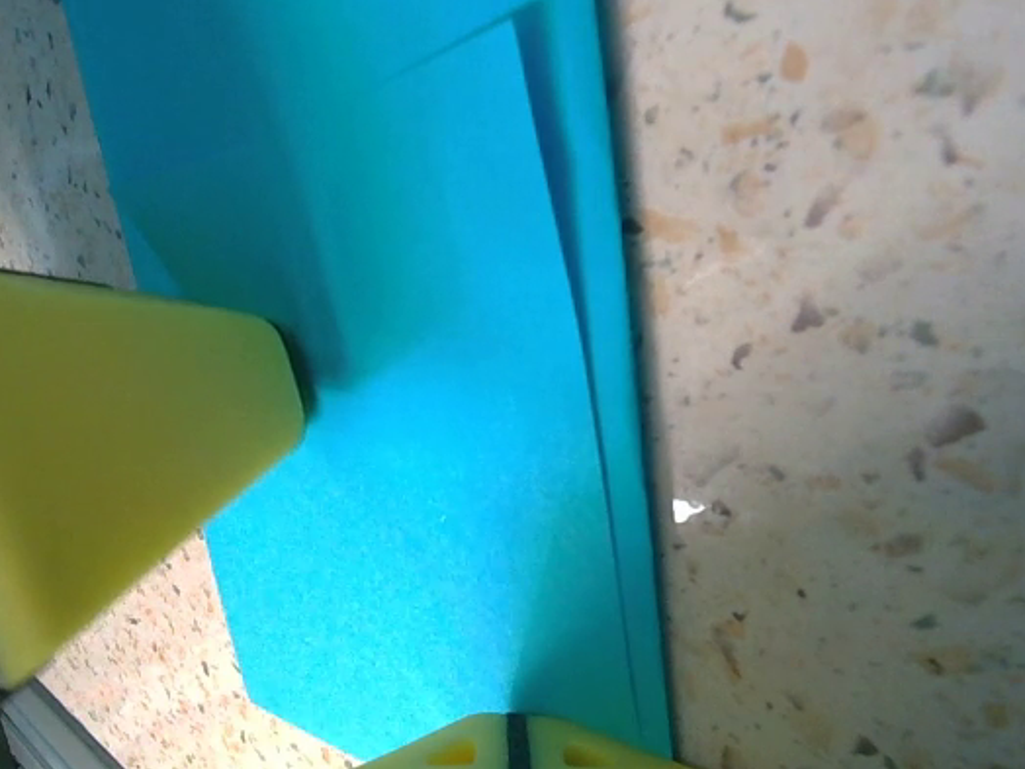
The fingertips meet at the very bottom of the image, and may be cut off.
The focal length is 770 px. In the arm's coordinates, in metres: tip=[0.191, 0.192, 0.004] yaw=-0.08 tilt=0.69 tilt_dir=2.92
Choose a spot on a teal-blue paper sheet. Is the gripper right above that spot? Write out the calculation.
Teal-blue paper sheet: at (376, 171)
Spot straight below the gripper: (528, 751)
Offset right in the picture ≈ -0.017 m
Offset up in the picture ≈ 0.067 m
Picture right, in the arm's axes = (cos(yaw), sin(yaw)) = (cos(-0.08), sin(-0.08)) = (0.997, -0.080)
Picture up, in the arm's axes = (-sin(yaw), cos(yaw)) = (0.080, 0.997)
Move = offset right * picture right + offset up * picture up = -0.017 * (0.997, -0.080) + 0.067 * (0.080, 0.997) = (-0.012, 0.068) m
New position = tip + move = (0.191, 0.192) + (-0.012, 0.068) = (0.179, 0.260) m
Distance to move = sqrt((-0.012)^2 + 0.068^2) = 0.069 m
Lined up (within 0.02 m)? 0.069 >= 0.02, so no
